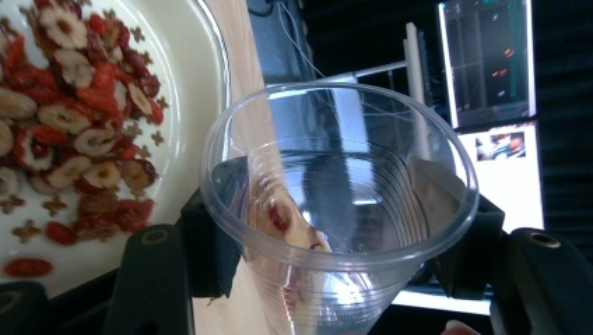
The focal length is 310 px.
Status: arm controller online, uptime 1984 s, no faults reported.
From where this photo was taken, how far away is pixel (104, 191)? about 115 mm
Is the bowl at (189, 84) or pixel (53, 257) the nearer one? pixel (53, 257)
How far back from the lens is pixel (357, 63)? about 1943 mm
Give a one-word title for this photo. Gripping
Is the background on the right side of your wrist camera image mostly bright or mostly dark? Mostly dark, apart from the screens
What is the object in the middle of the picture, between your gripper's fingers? It is a clear plastic cup.
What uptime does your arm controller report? 1984 s
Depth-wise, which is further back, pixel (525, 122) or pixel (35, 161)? pixel (525, 122)
